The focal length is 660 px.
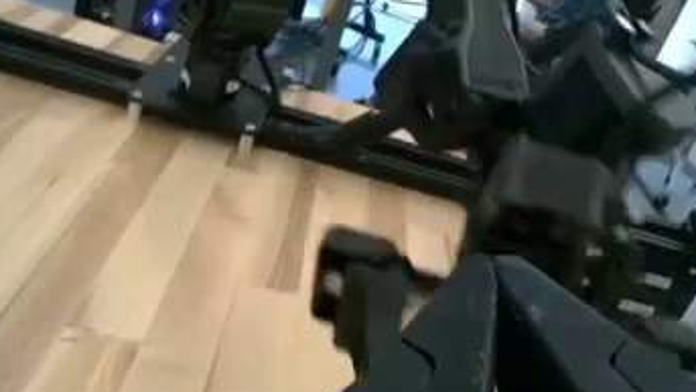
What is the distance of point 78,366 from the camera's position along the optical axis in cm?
39.4

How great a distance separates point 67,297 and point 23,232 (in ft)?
0.24

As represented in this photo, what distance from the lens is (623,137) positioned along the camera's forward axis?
12.24 inches

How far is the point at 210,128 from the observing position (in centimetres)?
66.4

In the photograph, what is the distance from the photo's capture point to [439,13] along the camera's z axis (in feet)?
1.28

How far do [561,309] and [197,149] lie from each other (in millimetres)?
581

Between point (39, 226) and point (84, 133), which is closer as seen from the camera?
point (39, 226)

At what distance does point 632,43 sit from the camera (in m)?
0.33

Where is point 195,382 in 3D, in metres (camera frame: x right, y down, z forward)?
(-0.087, 0.109, 0.405)

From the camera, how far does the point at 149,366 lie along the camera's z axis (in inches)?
16.01

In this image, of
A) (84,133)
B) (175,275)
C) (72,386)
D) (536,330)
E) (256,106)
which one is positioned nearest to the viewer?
(536,330)

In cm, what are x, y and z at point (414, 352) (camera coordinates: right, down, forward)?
(0.7, 1.7, 7.1)

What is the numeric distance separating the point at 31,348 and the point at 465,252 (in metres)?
0.25

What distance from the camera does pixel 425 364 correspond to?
68mm

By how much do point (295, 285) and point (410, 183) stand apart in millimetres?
227

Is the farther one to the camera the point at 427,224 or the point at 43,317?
the point at 427,224

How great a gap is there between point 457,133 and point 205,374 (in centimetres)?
20.9

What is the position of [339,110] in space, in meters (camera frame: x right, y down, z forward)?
(-0.007, -0.103, 0.800)

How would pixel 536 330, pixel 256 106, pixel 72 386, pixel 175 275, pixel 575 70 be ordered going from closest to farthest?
pixel 536 330
pixel 575 70
pixel 72 386
pixel 175 275
pixel 256 106

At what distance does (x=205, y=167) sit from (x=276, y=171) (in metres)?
0.07

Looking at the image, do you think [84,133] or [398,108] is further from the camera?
[84,133]

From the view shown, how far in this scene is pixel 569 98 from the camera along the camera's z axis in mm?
328

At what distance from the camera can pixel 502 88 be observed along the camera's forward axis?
365mm
